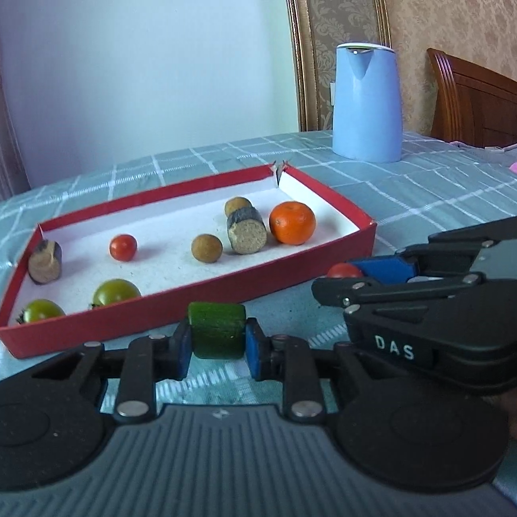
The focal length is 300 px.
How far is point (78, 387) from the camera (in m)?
0.065
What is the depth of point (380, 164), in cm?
46.7
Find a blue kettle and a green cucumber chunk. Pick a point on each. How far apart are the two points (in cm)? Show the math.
Blue kettle: at (366, 102), depth ~ 44.3 cm
Green cucumber chunk: at (217, 329), depth ~ 14.0 cm
Gap in the image plane ~ 41.0 cm
Depth gap = 44.3 - 14.0 = 30.3 cm
Total distance = sqrt(gap in the image plane**2 + depth gap**2) = sqrt(41.0**2 + 30.3**2) = 51.0 cm
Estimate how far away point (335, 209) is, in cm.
28.6
